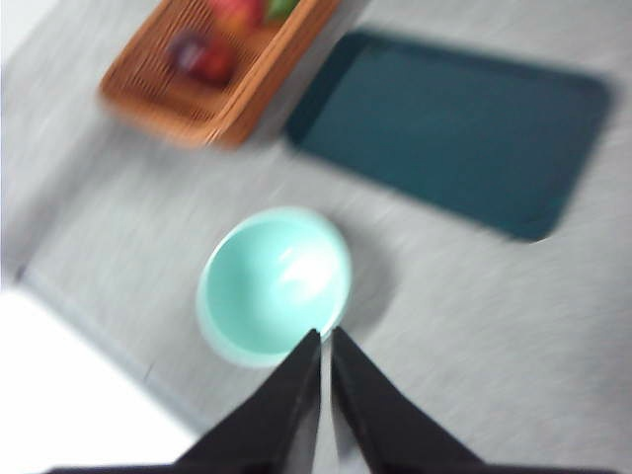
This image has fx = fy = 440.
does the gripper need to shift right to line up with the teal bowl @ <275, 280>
no
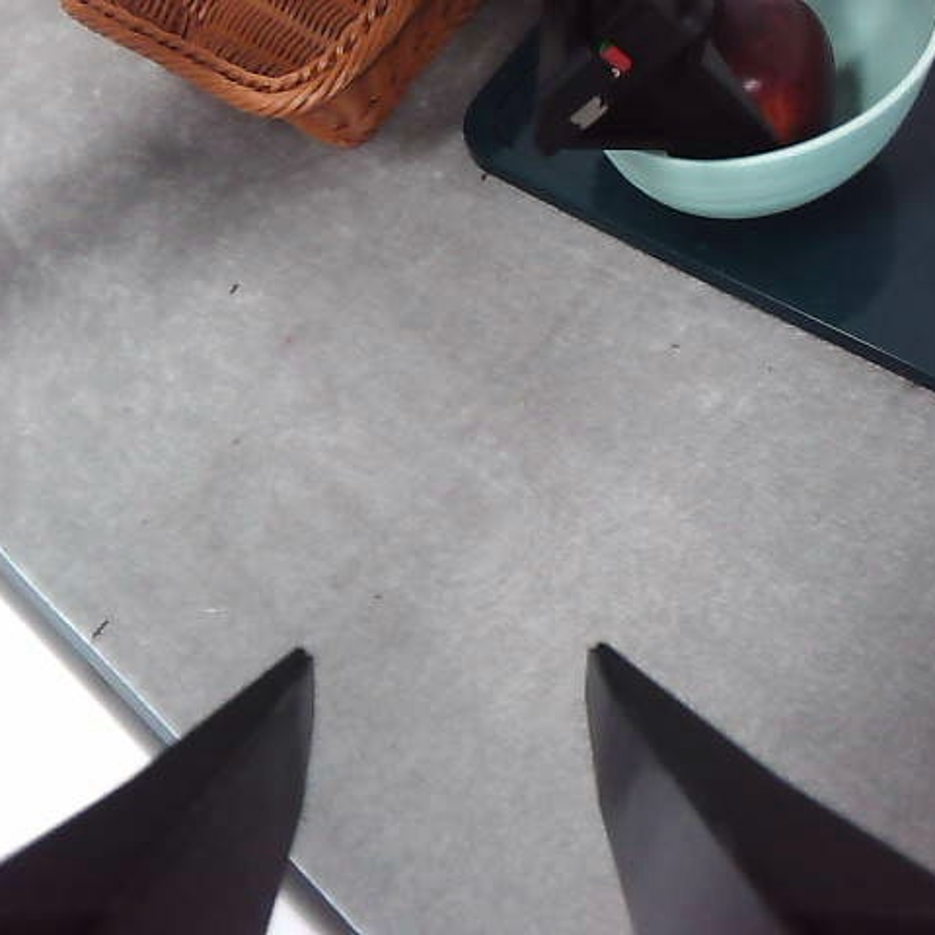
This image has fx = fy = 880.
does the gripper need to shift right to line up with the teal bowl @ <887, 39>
yes
